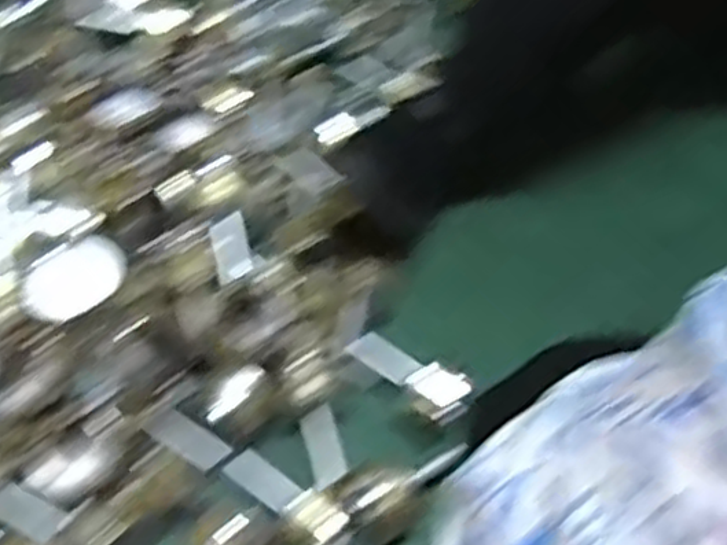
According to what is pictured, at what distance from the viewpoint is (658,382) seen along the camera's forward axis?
279mm

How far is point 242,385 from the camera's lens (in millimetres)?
741

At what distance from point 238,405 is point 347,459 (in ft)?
0.333

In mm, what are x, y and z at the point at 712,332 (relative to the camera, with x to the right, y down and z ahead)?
(102, 18, 276)

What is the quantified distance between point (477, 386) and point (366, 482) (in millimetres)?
138

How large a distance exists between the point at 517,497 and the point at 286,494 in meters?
0.488

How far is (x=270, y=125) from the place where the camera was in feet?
3.137

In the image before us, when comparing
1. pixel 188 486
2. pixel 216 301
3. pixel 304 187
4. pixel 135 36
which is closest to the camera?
pixel 188 486

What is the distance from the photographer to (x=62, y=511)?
693mm

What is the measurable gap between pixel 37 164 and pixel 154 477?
0.302m

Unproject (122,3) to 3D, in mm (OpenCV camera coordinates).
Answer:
(-284, -318, 1051)

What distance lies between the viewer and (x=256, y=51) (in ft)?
3.227

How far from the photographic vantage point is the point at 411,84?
3.266 ft

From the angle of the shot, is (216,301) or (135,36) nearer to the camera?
(216,301)

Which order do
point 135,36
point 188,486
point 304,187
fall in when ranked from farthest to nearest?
point 135,36, point 304,187, point 188,486

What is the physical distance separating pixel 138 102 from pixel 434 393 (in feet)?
1.352

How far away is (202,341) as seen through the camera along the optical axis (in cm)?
77.8

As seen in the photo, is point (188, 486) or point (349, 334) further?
point (349, 334)

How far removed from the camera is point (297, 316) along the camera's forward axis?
0.760 metres

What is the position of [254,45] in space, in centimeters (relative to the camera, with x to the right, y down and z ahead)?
(-11.8, -24.7, 98.0)

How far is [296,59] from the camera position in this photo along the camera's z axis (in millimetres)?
1004

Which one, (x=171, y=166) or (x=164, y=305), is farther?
(x=171, y=166)

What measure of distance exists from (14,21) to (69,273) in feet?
1.381
